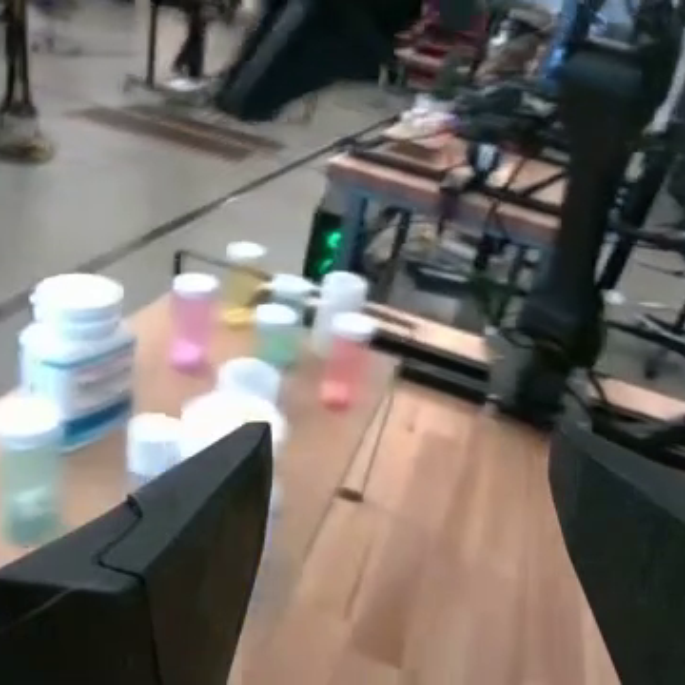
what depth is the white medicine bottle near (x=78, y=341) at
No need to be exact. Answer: Roughly 30 cm.
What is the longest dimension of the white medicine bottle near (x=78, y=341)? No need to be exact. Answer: Roughly 9 cm.
